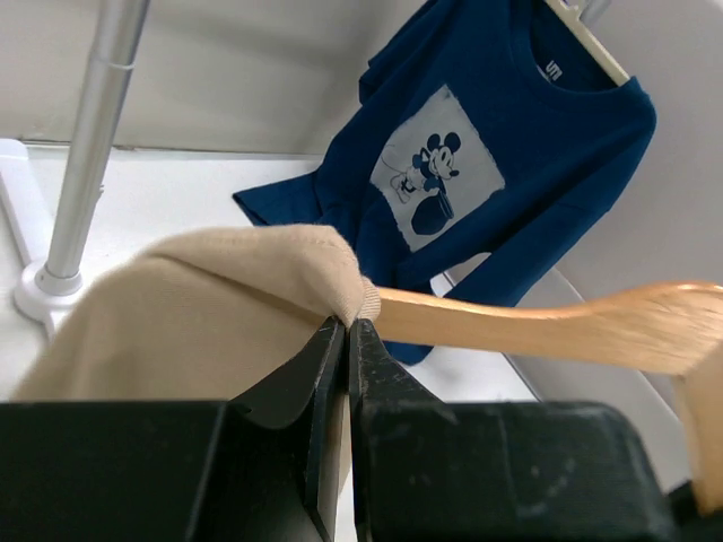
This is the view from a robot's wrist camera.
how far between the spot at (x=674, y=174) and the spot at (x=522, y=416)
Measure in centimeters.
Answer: The distance is about 72.6 centimeters.
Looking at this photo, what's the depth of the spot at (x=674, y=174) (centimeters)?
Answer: Roughly 60.6 centimeters from the viewpoint.
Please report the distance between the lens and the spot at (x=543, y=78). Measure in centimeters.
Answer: Somewhere near 50.9 centimeters.
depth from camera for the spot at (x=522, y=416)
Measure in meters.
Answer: Maybe 0.033 meters.
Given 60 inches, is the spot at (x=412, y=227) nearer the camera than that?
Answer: Yes.
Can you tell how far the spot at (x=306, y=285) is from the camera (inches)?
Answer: That's 5.7 inches.
